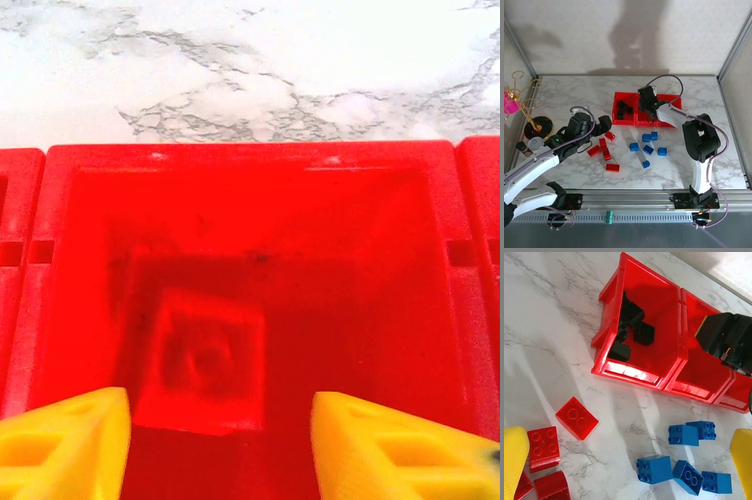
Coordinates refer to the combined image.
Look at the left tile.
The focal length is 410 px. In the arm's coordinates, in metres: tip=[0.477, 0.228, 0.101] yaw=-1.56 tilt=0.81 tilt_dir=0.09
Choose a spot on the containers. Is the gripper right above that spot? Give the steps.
Containers: at (250, 157)
Spot straight below the gripper: (238, 412)
Offset right in the image ≈ 0.009 m
Offset up in the image ≈ 0.068 m
Image right, in the arm's axes = (cos(yaw), sin(yaw)) = (cos(-1.56), sin(-1.56)) = (0.011, -1.000)
Image up, in the arm's axes = (-sin(yaw), cos(yaw)) = (1.000, 0.011)
Move = offset right × image right + offset up × image up = 0.009 × (0.011, -1.000) + 0.068 × (1.000, 0.011) = (0.068, -0.008) m
Target = tip + move = (0.477, 0.228) + (0.068, -0.008) = (0.545, 0.220) m
Length of the move = √(0.068² + (-0.008)²) = 0.068 m
Lined up (within 0.02 m)? 0.068 ≥ 0.02, so no
